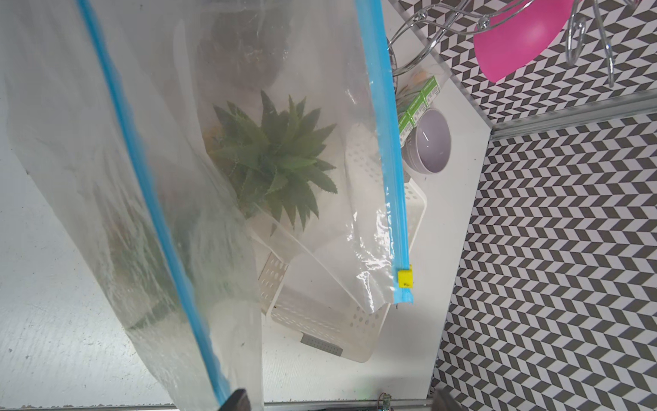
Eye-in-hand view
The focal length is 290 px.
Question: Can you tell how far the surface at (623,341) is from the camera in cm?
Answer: 53.8 centimetres.

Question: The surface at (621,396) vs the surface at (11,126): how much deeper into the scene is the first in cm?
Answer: 24.0 centimetres.

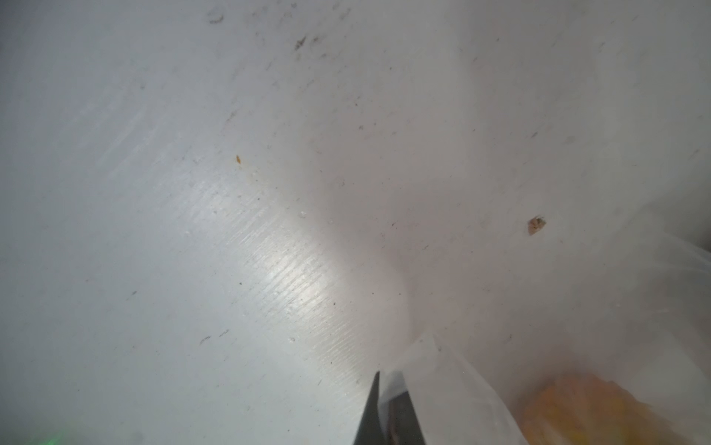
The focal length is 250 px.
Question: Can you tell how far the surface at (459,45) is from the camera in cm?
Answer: 10.1 centimetres.

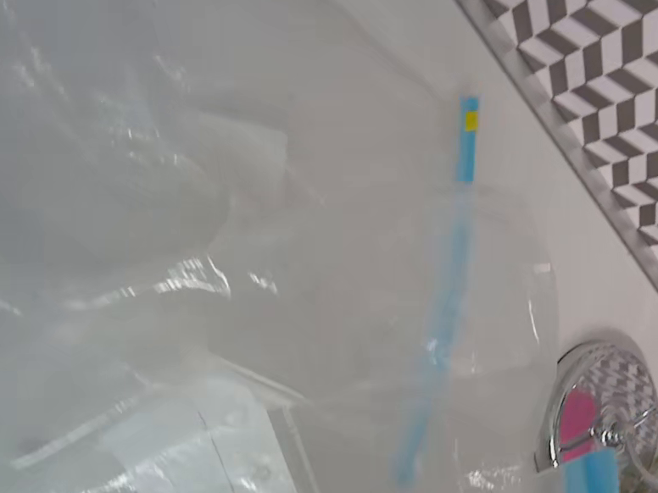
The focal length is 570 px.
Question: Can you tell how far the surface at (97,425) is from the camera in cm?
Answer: 34.4 centimetres.

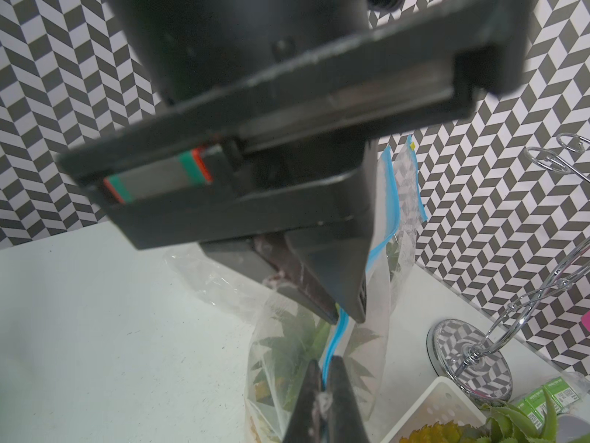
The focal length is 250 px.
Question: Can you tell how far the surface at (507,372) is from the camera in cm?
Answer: 40.3 centimetres.

